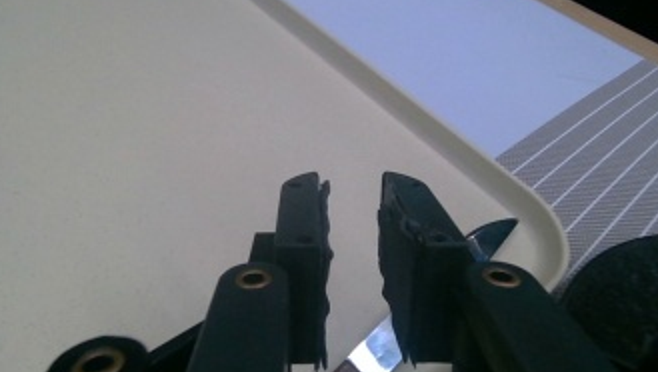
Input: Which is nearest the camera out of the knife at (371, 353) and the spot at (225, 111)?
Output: That's the knife at (371, 353).
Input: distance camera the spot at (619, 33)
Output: Looks like 16.2in.
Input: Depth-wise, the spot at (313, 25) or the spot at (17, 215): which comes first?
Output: The spot at (17, 215) sits closer.
